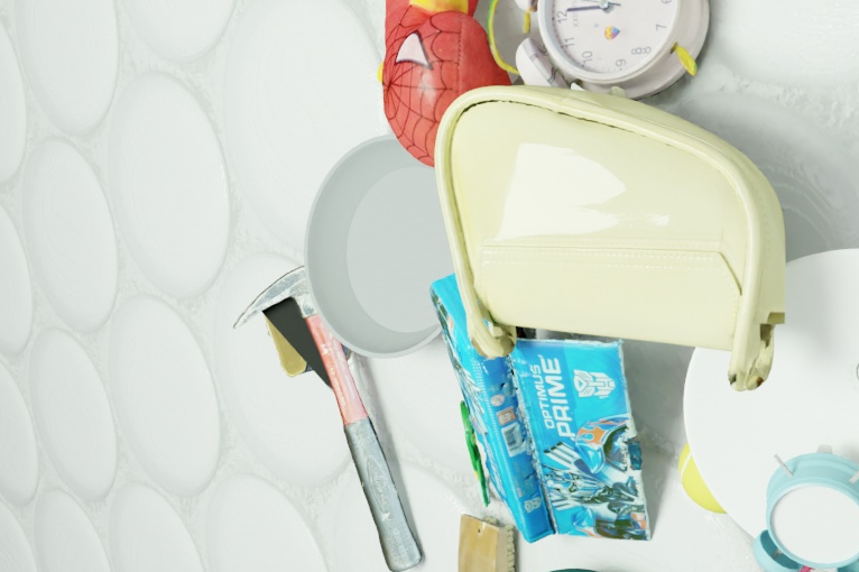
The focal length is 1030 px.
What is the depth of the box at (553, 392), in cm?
80.9
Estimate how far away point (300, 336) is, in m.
1.044
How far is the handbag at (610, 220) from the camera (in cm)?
66.9
